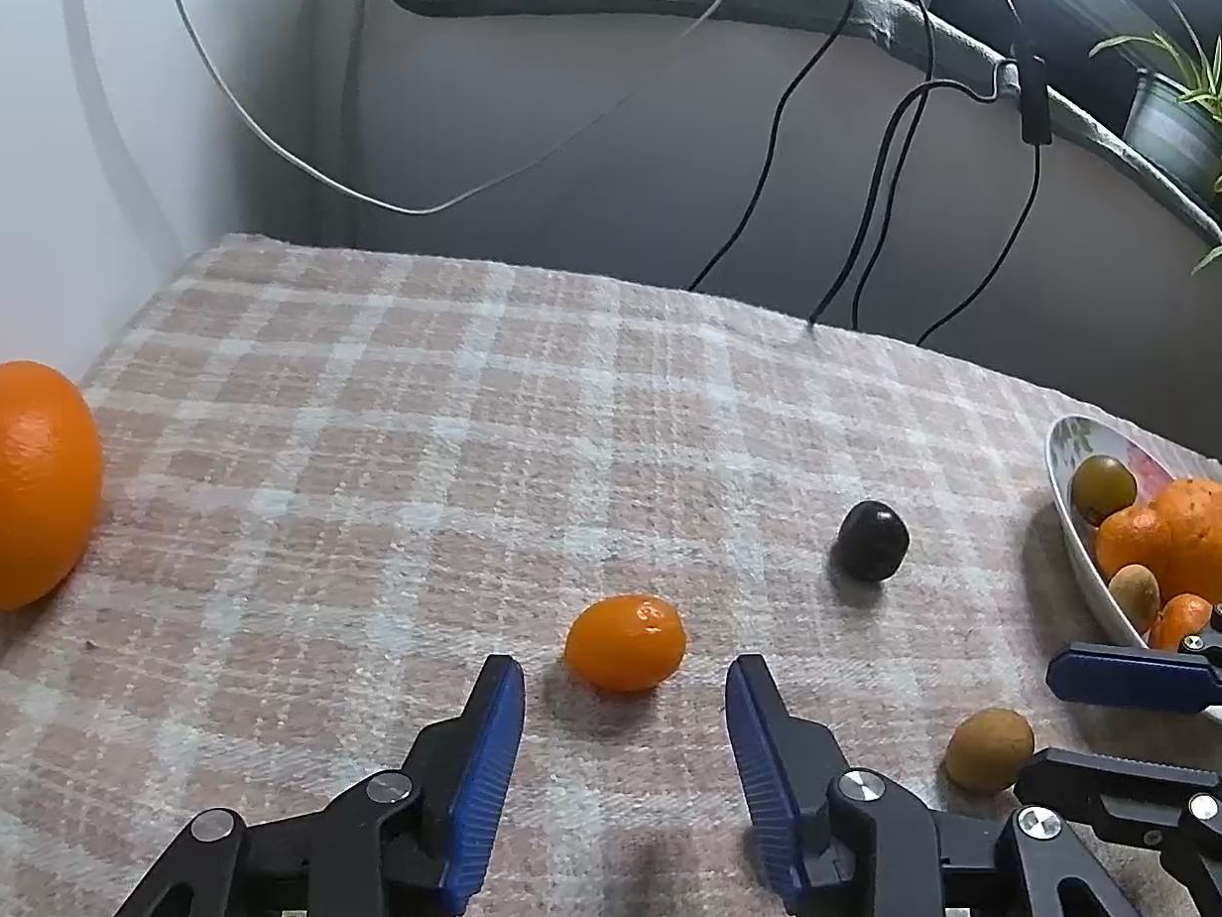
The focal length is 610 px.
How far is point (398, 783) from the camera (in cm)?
7.8
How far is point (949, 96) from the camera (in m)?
0.31
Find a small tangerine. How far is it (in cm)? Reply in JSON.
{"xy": [627, 645], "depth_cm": 14.0}
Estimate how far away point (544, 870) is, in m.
0.11
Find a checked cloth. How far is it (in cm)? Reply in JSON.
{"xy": [440, 412], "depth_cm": 19.8}
